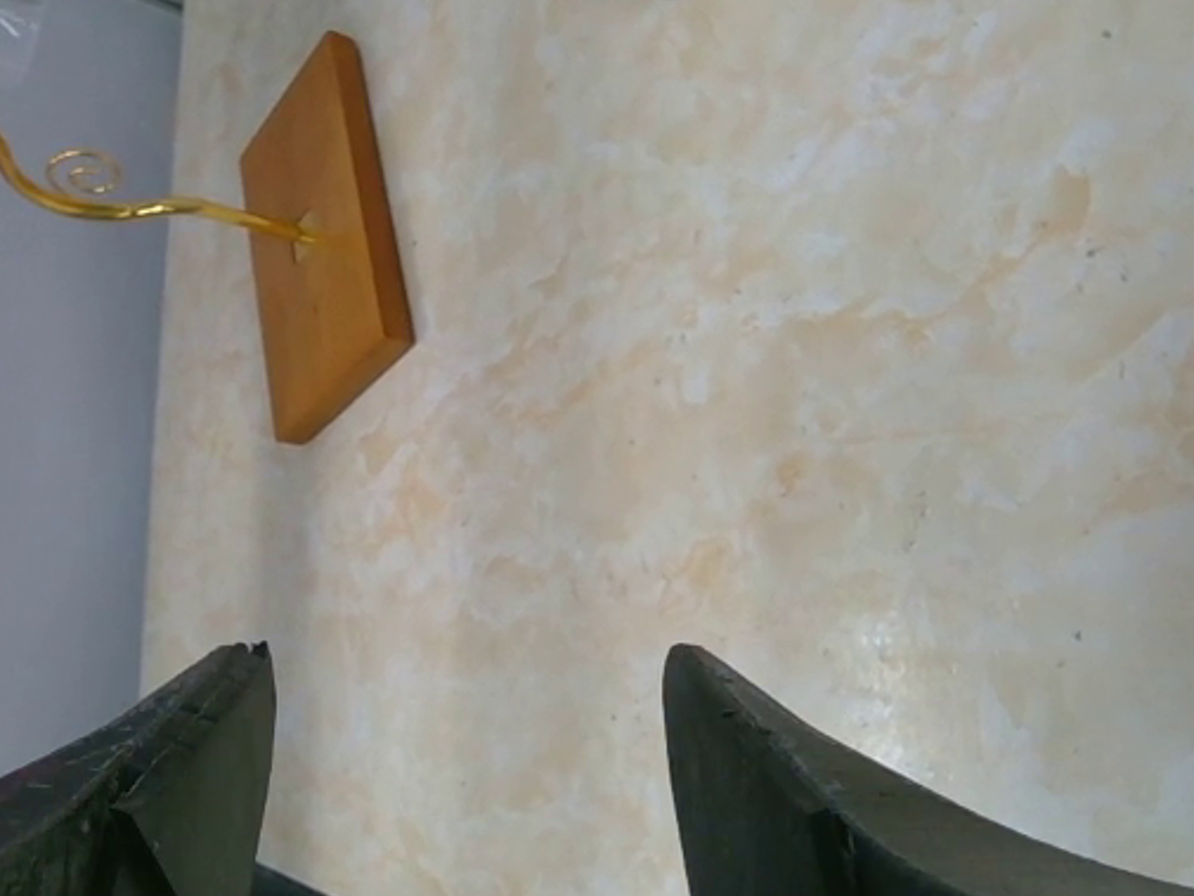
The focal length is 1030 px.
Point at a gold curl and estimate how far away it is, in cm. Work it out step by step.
Location: (93, 161)
Opposite edges: (46, 173), (121, 173)
Apparent span = 121 − 46 = 75 px
Physical span ≈ 5.9 cm
Distance from the camera = focal length × physical span / apparent span = 1030 × 5.9 / 75 = 81.0 cm
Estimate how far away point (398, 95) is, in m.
0.565
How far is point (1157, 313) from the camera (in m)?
0.264
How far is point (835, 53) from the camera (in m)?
0.347
